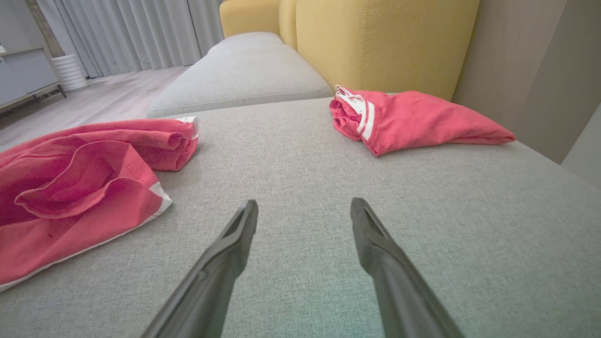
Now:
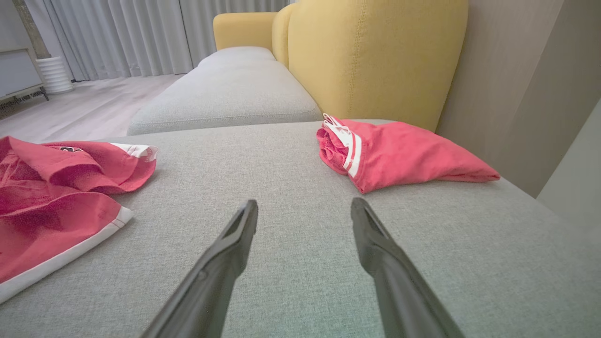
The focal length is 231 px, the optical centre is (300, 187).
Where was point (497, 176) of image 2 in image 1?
[512, 138]
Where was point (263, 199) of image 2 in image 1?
[281, 164]
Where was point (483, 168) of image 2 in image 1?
[497, 130]
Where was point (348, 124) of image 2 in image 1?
[361, 93]
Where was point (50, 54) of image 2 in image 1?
[64, 52]
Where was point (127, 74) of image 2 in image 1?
[139, 68]
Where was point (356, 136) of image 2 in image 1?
[369, 103]
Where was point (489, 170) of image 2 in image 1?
[504, 131]
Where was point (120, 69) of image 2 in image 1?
[131, 64]
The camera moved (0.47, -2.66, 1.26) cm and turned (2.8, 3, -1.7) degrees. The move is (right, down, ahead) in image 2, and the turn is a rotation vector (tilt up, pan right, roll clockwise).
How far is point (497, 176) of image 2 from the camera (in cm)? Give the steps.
Match in image 1: (512, 138)
Lens distortion: too large to triangulate
Depth by eye: about 28.3 cm
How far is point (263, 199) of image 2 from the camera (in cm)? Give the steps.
Match in image 1: (281, 164)
Lens distortion: small
Without the rotation = (281, 164) rotated by (-2.8, -3, 1.7) degrees = (269, 175)
Parallax in y = 175 - 199 = -24 px
Pixels from centre = 175 - 187 = -12 px
Depth = (focal length * move down - pixels from centre * move ahead) / parallax = (231 * (-2.66) - (-12) * 1.26) / (-24) = (-614.46 - (-15.12)) / (-24) = -599.34 / (-24) = 25.0 cm
